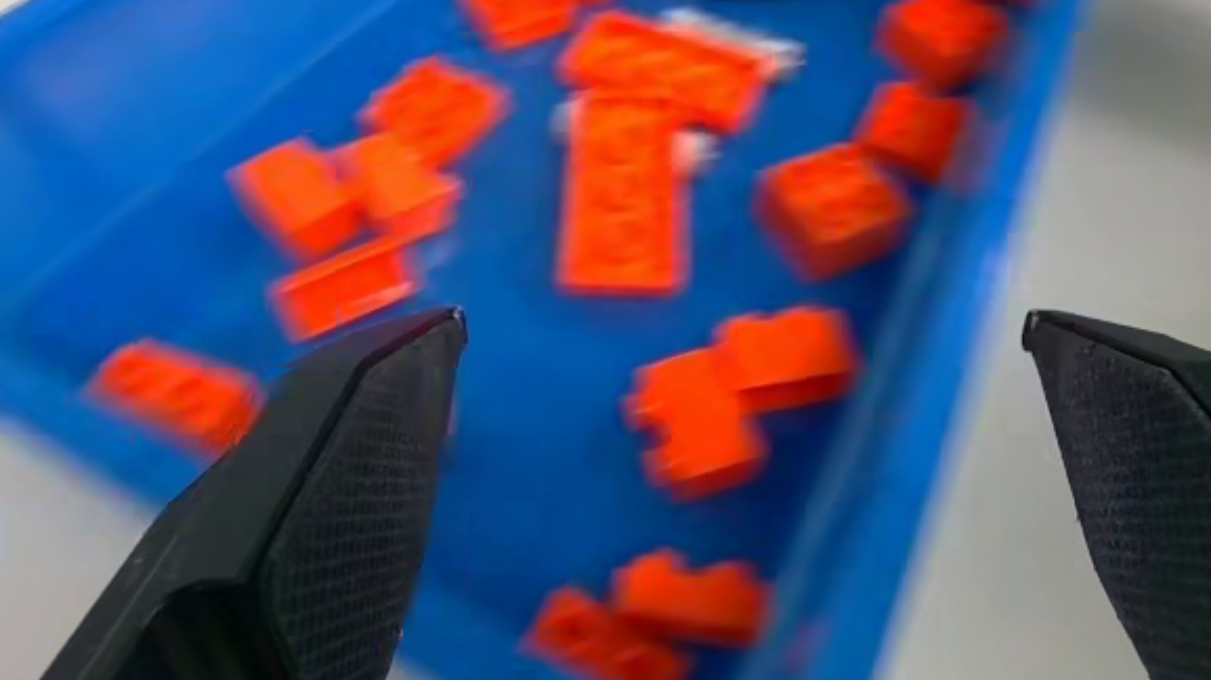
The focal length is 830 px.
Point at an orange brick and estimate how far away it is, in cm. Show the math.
Position in the image: (836, 215)
Endpoints: (773, 234), (893, 183)
Apparent size = √((893 - 773)² + (234 - 183)²) = 130 px
Real size ≈ 3.6 cm
Depth = focal length · real size / apparent size = 830 · 3.6 / 130 = 23.0 cm
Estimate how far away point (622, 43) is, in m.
0.266
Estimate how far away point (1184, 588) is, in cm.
7.1
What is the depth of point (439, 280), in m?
0.217
